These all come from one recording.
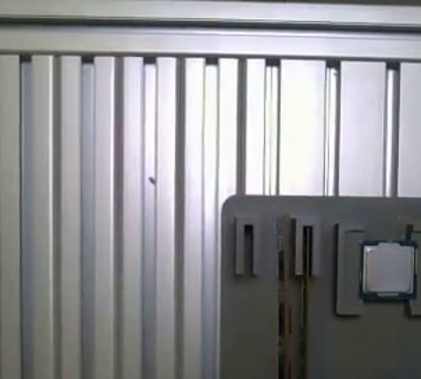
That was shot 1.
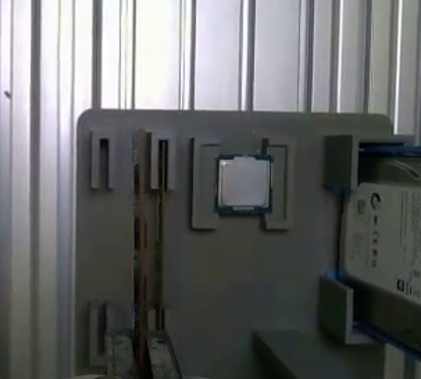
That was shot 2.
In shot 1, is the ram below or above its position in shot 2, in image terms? Below
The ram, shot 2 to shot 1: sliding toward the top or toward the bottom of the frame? Toward the bottom
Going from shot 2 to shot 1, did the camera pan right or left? Left
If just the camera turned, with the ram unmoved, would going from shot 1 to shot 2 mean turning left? No
